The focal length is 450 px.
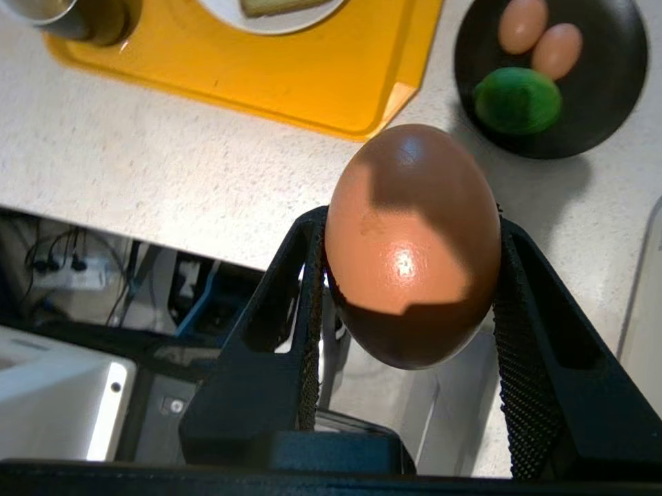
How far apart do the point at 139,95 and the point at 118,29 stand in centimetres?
6.7

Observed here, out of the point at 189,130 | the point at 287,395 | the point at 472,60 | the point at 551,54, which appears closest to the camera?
the point at 287,395

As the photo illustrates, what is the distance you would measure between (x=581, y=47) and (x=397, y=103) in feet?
0.672

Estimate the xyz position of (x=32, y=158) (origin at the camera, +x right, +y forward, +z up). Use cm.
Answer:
(-34.1, 54.1, 10.3)

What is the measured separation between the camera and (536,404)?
0.084m

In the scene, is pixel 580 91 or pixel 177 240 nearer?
pixel 580 91

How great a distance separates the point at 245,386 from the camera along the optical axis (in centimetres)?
8.2

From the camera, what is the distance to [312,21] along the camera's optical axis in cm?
47.4

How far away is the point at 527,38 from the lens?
0.426m

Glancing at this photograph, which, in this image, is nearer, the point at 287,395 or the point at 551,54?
the point at 287,395

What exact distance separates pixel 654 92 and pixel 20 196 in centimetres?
72.2

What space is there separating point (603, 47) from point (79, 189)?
59.8 centimetres

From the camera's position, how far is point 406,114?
0.485m

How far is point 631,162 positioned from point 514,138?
0.441ft

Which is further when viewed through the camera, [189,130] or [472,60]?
[189,130]

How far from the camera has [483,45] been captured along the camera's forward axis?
0.460 m

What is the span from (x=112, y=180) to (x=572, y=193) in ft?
1.704

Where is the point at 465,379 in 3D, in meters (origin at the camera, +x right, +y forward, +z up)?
(0.162, 0.527, -0.159)

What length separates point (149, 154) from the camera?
52.5cm

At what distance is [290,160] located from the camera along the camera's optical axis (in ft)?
1.664

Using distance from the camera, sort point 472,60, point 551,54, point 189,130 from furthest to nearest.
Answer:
1. point 189,130
2. point 472,60
3. point 551,54

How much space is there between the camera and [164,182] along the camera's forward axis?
526 mm

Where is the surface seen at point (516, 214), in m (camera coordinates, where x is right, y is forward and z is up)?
(0.206, 0.483, 0.037)
